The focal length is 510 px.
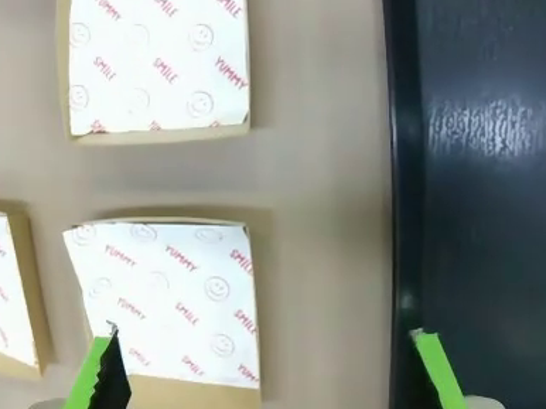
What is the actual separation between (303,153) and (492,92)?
0.403 feet

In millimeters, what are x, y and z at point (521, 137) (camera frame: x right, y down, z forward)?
(148, -39, 280)

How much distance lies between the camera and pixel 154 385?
378 mm

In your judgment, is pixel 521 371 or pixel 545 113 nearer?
pixel 545 113

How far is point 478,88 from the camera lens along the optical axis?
281 mm

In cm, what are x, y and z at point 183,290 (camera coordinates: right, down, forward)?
(-6.2, 6.0, 34.8)

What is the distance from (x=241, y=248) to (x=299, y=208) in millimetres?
45

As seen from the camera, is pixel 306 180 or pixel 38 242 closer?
pixel 306 180

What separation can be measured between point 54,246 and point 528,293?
0.347m

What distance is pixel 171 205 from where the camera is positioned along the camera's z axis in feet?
1.143

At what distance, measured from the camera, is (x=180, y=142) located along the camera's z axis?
0.337 m

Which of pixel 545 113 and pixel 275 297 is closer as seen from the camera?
pixel 545 113

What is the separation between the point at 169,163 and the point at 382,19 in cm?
16.8

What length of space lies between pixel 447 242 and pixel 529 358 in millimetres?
102

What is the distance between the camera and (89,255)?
0.338 metres

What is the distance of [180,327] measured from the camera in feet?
1.183

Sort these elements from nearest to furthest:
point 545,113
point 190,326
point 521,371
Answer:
point 545,113 → point 521,371 → point 190,326

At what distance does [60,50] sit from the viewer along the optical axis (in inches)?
12.81

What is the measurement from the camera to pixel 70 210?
370mm

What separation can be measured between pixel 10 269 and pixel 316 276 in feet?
0.808

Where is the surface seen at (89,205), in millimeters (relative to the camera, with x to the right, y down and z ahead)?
(-136, 1, 365)

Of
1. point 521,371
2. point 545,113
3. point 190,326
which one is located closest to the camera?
point 545,113

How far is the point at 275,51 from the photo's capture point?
12.24 inches
